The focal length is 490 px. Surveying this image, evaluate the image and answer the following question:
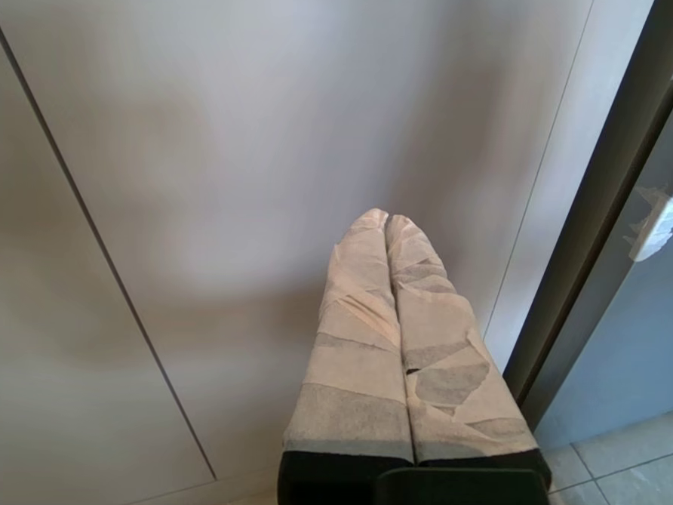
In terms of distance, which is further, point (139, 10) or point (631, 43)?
point (631, 43)

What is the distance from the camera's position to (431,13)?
386 millimetres

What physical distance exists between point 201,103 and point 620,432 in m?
1.08

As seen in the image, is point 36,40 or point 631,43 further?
point 631,43

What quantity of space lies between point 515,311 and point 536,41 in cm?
42.6

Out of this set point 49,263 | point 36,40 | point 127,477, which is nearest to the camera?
point 36,40

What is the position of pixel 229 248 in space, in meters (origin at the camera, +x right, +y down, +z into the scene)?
(-0.105, -0.003, 0.488)

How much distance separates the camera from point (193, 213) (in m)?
0.45

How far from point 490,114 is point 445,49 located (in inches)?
3.59

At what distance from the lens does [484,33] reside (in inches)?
16.25

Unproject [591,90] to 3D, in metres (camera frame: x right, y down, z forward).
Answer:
(0.255, -0.161, 0.491)

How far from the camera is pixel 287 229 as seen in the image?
1.621 feet

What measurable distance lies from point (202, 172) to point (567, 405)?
0.75 meters

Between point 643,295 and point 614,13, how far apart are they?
367mm

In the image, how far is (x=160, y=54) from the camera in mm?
347

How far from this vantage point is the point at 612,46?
46.2 centimetres

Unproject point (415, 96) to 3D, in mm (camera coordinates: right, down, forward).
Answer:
(69, -136, 433)

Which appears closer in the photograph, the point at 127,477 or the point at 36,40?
the point at 36,40

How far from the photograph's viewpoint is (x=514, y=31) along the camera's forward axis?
1.376 feet

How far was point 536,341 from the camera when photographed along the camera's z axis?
797 mm

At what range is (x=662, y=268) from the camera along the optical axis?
0.60 meters

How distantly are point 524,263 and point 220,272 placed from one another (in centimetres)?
40.5

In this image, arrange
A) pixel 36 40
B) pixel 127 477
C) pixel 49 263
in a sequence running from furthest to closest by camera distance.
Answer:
pixel 127 477 > pixel 49 263 > pixel 36 40
